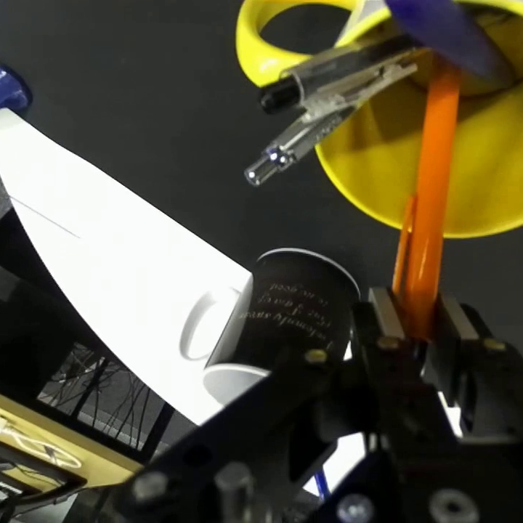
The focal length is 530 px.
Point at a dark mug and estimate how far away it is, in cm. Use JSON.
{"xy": [290, 314], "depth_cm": 33.7}
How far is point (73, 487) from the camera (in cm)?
130.0
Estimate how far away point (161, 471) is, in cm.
8.6
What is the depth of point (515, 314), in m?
0.360
